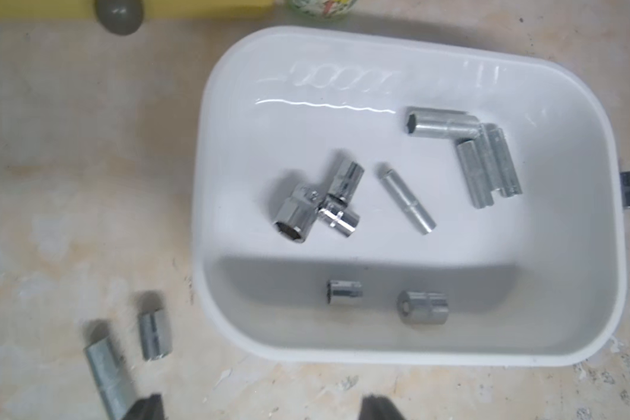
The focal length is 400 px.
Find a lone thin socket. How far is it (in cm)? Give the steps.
Position in the image: (407, 199)
Opposite edges: (380, 166), (430, 231)
Size in pixels = sqrt((430 - 380)**2 + (231 - 166)**2) = 82 px
Actual size ~ 5.4 cm
Distance = focal length * actual size / size in pixels = 400 * 5.4 / 82 = 26.3 cm
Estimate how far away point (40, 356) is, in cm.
23.7
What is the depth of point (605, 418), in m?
0.28
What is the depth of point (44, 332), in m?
0.24
